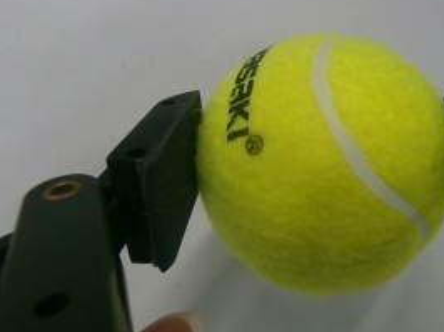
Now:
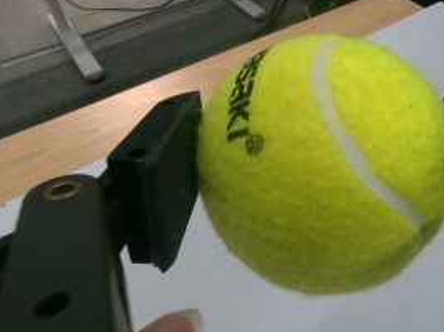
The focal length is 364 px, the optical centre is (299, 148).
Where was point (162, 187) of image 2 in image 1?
on the gripper
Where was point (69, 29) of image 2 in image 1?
out of view
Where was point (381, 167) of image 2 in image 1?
moved
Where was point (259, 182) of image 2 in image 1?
moved
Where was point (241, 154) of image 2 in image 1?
moved
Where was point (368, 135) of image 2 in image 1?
moved
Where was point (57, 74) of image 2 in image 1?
out of view
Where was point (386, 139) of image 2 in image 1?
moved
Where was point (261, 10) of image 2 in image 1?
out of view
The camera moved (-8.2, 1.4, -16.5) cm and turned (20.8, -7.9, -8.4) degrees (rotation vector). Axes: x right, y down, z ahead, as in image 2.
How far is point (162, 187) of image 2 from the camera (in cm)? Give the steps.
In image 1: it moves with the camera, so can't triangulate
Estimated depth ≈ 7.5 cm
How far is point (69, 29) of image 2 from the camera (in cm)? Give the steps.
In image 1: out of view, so can't triangulate
Estimated depth ≈ 159.5 cm
